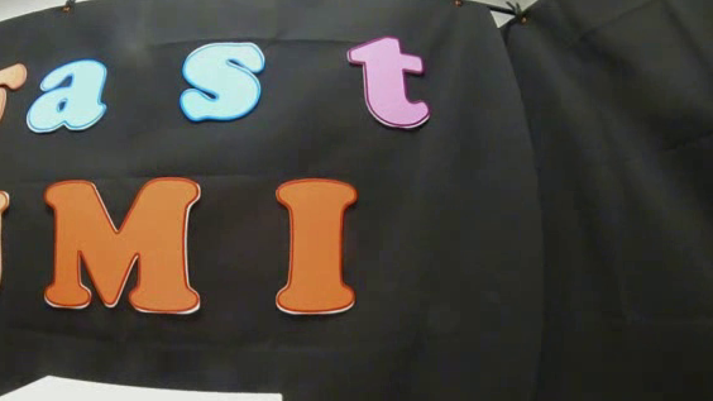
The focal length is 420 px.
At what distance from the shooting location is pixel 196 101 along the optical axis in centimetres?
77.7

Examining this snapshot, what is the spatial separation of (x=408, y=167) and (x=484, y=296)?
1.138 feet

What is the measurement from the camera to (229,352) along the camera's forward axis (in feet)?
2.213

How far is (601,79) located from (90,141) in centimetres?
115.9

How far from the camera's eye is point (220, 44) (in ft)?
2.700

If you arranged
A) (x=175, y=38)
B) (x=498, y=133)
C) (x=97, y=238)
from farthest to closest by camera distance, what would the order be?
(x=498, y=133) > (x=175, y=38) > (x=97, y=238)

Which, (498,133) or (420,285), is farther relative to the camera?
(498,133)

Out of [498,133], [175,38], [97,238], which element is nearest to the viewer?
[97,238]

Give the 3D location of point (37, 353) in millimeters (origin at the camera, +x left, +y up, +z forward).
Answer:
(649, -344, 577)

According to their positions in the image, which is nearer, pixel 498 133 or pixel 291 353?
pixel 291 353

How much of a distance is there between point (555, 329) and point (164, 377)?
0.849 m

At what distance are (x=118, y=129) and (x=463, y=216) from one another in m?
0.761

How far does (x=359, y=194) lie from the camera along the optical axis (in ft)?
2.637

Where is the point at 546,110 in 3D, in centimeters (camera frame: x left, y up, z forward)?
(-49.8, 27.2, 94.2)

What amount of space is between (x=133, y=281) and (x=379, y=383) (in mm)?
538

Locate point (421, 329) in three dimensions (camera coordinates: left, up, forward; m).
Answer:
(-0.138, -0.287, 0.763)

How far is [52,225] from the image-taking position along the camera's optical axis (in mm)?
648

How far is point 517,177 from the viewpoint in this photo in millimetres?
903

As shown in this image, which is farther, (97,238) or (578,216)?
(578,216)

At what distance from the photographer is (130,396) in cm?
42.5

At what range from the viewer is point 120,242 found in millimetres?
676

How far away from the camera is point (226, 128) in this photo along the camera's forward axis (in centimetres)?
77.8

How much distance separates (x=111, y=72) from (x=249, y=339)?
73.6 cm
